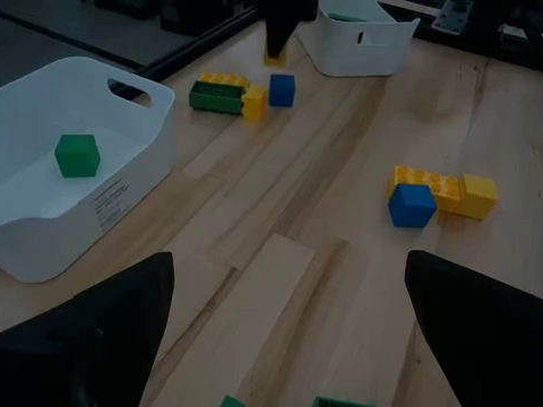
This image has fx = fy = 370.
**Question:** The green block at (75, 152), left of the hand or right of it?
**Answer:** From what I can see, left.

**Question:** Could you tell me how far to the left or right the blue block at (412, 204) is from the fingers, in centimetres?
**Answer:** It's 12.5 cm to the right.

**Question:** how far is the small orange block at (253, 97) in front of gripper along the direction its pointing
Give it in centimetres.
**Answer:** I'd say 35.3 cm.

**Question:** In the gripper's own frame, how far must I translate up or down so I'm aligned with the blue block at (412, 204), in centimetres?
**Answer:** It's 5.4 cm down in the gripper's frame.

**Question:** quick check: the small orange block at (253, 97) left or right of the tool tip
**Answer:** I'd say left.

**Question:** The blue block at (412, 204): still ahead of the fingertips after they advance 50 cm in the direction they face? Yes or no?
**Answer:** no

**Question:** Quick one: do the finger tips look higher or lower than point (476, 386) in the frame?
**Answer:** In the frame, the finger tips appear higher than point (476, 386).

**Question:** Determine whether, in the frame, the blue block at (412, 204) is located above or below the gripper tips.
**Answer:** In the frame, the blue block at (412, 204) is above the gripper tips.

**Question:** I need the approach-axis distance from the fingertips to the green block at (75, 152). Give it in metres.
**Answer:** I'd say 0.236 m.

